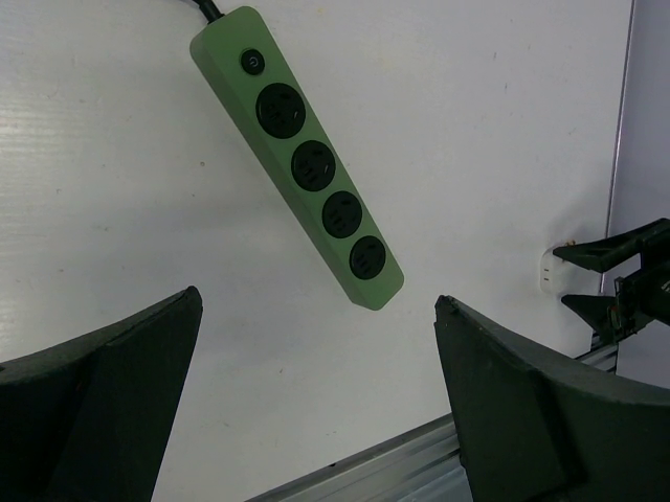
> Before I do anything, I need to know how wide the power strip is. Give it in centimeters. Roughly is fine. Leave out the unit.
5
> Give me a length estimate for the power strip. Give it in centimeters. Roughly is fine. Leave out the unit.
25
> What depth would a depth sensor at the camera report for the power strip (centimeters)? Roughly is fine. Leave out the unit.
26
